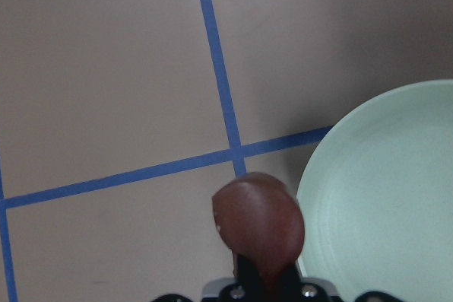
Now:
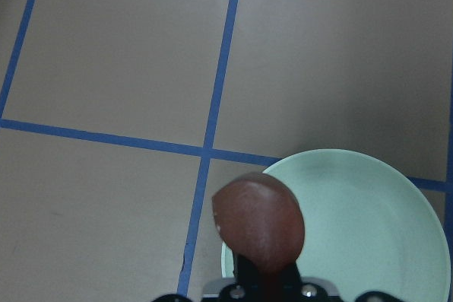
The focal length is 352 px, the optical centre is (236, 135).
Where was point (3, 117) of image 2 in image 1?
[5, 197]
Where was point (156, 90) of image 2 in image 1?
[151, 103]
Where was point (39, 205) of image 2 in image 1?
[79, 279]
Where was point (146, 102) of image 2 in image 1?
[145, 121]
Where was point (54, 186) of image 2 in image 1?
[85, 253]
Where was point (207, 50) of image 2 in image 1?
[189, 31]
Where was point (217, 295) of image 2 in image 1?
on the gripper
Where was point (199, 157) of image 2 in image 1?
[230, 162]
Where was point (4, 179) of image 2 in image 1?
[32, 263]
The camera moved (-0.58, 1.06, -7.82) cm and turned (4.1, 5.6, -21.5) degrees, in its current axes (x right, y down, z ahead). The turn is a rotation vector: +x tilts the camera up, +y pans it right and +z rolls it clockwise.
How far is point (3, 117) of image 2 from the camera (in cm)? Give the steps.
Match in image 1: (5, 197)
Lens distortion: small
With the camera's turn undone = (5, 197) rotated by (-4.1, -5.6, 21.5) degrees = (-61, 125)
Parallax in x = -61 − 3 = -64 px
Pixels from centre = -61 − 236 = -297 px
Depth = (focal length × move right − pixels from centre × move ahead) ÷ parallax = (352 × (-0.58) − (-297) × (-7.82)) ÷ (-64) = (-204.16 − 2322.54) ÷ (-64) = -2526.7 ÷ (-64) = 39.5 cm
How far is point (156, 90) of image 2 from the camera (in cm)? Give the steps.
Match in image 1: (151, 103)
Lens distortion: small
With the camera's turn undone = (151, 103) rotated by (-4.1, -5.6, 21.5) degrees = (129, 91)
Parallax in x = 129 − 156 = -27 px
Pixels from centre = 129 − 236 = -107 px
Depth = (focal length × move right − pixels from centre × move ahead) ÷ parallax = (352 × (-0.58) − (-107) × (-7.82)) ÷ (-27) = (-204.16 − 836.74) ÷ (-27) = -1040.9 ÷ (-27) = 38.6 cm
